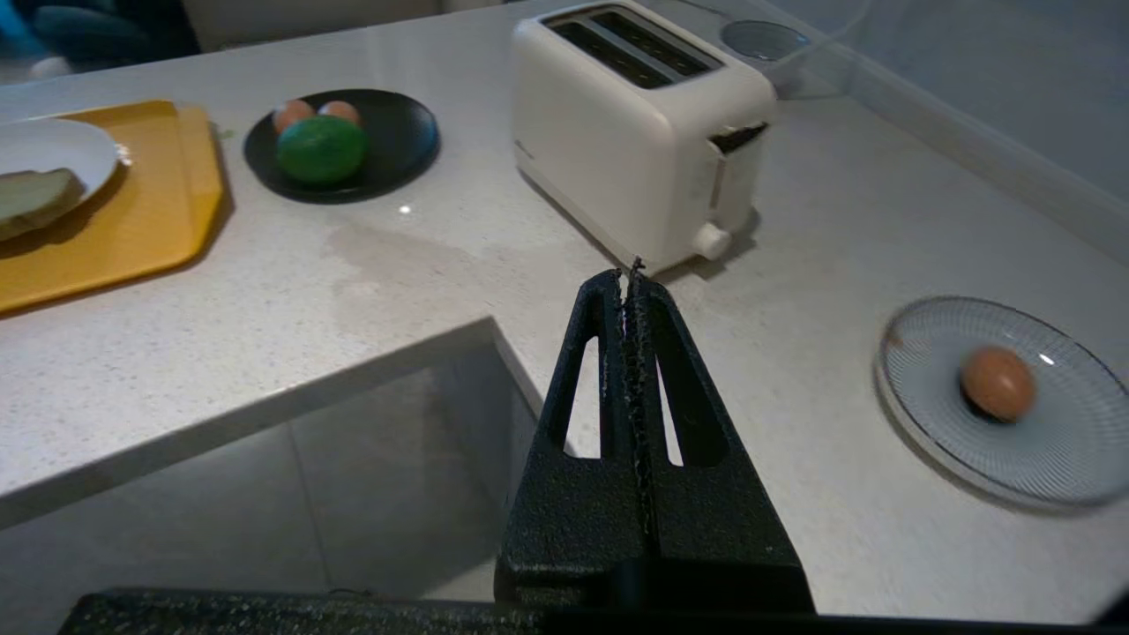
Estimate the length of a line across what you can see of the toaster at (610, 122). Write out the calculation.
Physical size: about 23.6 cm
Edges: (513, 68), (753, 201)
Apparent size = sqrt((753 - 513)^2 + (201 - 68)^2) = 274 px
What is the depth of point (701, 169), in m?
0.420
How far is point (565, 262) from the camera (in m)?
0.513
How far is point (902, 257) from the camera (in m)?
0.531
